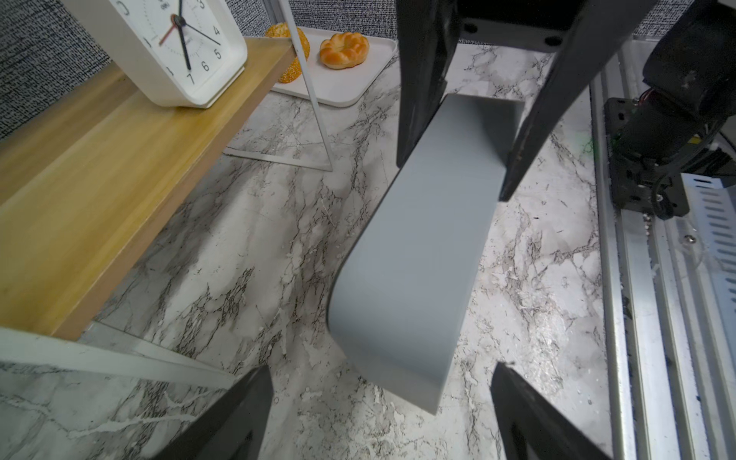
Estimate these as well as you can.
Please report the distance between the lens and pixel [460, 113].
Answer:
12.6 cm.
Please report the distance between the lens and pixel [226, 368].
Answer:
25.9 cm.
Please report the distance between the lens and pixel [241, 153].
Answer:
41.2 cm.
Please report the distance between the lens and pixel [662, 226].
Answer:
29.0 cm.
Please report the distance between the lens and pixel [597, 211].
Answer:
31.0 cm.
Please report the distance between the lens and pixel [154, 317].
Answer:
29.2 cm.
